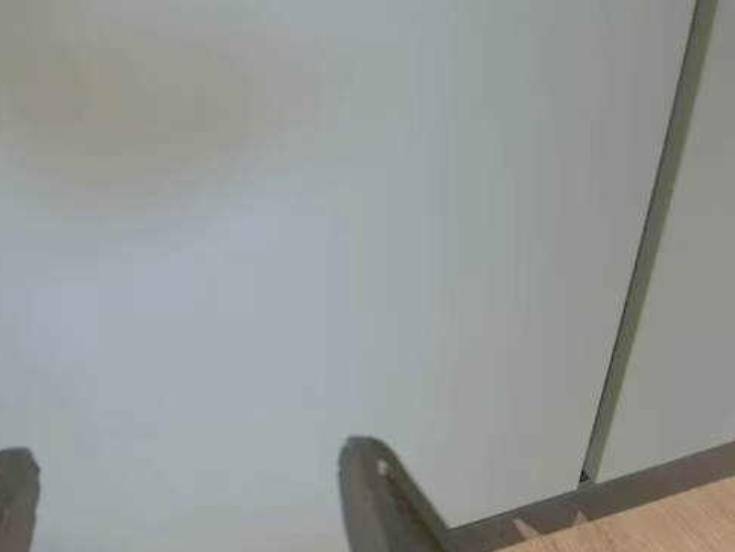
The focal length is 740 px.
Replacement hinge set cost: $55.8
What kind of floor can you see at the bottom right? A light wood-look floor
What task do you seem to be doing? It isn't clear, but the gripper is facing a pale panel, perhaps to approach or open it.
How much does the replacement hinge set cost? $55.8
Guess how far the point at (618, 179) is from the lens. 14.5 inches
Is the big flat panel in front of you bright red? No, it's a pale whitish grey.
Please tell me the depth of the spot near (134, 209) as seen from the camera. 10.9 inches
